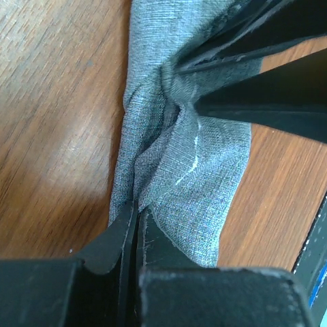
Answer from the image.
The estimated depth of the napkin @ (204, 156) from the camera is 0.149 m.
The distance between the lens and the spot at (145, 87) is 0.135 m.
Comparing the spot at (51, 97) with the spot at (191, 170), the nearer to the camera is the spot at (51, 97).
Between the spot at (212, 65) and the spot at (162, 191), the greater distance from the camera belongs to the spot at (162, 191).
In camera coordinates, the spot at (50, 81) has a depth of 0.118 m.
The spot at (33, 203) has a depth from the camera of 0.122 m.
